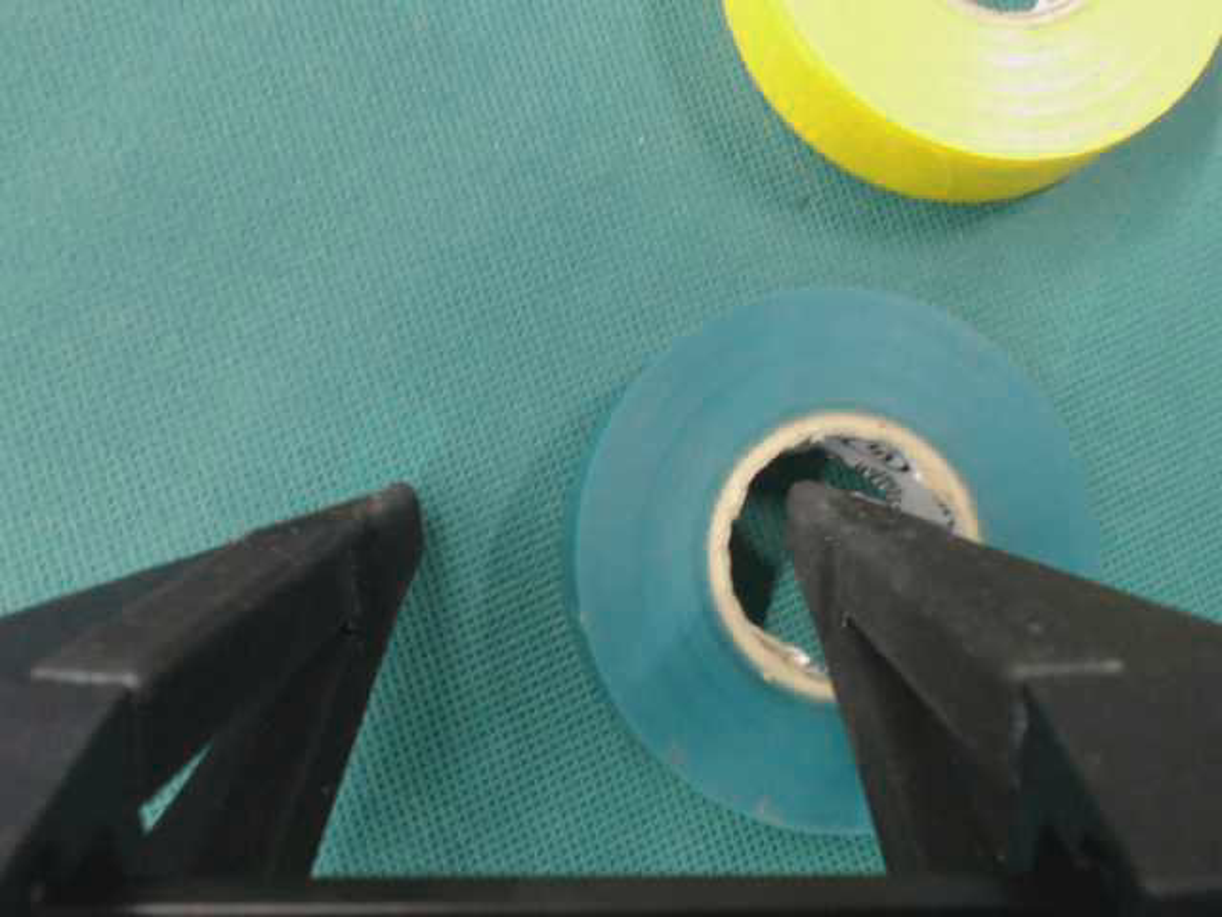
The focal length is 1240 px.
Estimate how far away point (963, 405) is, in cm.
16.5
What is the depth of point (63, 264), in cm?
16.5
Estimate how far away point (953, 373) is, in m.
0.166
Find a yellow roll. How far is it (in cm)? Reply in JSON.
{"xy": [955, 98], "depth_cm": 16.8}
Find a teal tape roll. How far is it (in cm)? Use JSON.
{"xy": [659, 575], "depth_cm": 15.7}
